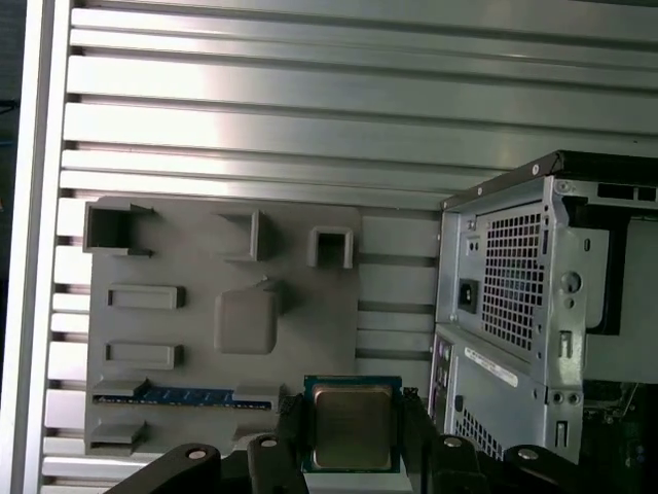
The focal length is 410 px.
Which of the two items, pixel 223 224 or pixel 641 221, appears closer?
pixel 641 221

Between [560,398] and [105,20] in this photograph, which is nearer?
[560,398]

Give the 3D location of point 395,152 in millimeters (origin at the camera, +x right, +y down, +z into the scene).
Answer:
(56, -84, 344)

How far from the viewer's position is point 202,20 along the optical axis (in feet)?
1.114

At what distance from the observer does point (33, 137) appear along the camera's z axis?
334 mm

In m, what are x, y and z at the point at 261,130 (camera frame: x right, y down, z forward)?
(-0.057, -0.102, 0.340)

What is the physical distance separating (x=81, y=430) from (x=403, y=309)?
0.287 m

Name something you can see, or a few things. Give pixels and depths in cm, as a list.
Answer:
- table (258,112): 34.1 cm

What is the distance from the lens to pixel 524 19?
34.8 centimetres

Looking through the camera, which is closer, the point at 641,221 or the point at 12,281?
the point at 641,221

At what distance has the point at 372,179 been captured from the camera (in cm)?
34.3

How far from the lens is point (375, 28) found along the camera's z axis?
34.4 centimetres

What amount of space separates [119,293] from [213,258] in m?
0.077

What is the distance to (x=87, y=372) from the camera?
1.076ft

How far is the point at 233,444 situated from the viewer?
30.6 cm

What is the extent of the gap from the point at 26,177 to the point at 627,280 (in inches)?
16.70

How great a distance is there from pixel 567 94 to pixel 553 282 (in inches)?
10.10

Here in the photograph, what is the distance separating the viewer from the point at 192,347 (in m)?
0.331
